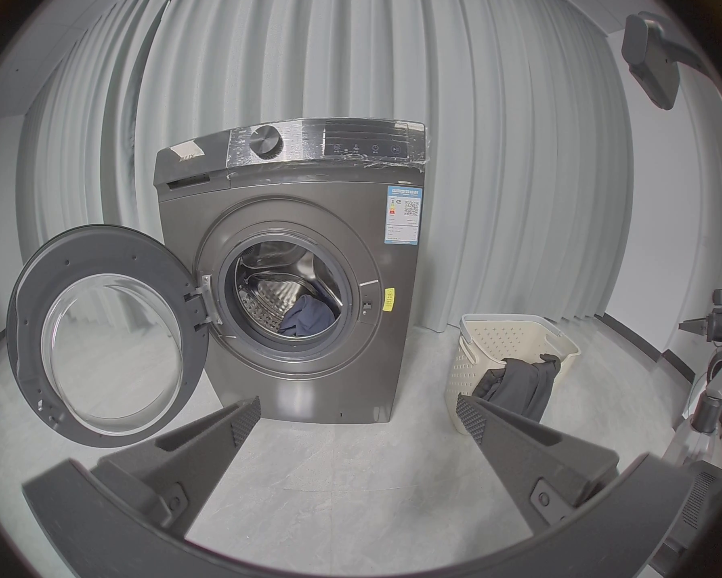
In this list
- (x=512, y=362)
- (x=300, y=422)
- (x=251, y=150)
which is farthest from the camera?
(x=300, y=422)

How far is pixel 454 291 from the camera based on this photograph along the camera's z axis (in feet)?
3.588

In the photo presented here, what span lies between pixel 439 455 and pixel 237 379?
670 mm

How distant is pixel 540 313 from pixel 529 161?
1.005 m

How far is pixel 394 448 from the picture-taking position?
562 mm

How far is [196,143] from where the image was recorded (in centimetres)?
30.8

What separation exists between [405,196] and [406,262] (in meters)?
0.130

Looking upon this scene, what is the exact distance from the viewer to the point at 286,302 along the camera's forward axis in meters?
0.771

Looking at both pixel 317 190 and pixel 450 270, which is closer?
pixel 317 190

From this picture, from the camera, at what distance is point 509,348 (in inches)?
28.17

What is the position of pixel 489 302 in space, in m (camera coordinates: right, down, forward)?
(0.782, 0.078, 1.163)

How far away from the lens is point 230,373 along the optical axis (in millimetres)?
531

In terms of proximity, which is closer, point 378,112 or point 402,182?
point 402,182

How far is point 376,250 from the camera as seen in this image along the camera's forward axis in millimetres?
414

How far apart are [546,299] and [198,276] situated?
184.1 cm

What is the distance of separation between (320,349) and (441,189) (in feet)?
3.009

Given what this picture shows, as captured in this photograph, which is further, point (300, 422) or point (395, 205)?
point (300, 422)

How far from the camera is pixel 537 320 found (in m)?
0.658

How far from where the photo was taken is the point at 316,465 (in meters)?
0.497

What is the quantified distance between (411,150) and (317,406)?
697 mm

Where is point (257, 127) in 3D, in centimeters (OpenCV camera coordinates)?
(-19.4, -31.1, 31.4)

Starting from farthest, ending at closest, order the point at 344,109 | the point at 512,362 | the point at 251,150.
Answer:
the point at 344,109 → the point at 512,362 → the point at 251,150

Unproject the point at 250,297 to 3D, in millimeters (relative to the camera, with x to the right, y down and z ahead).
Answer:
(-417, 31, 733)
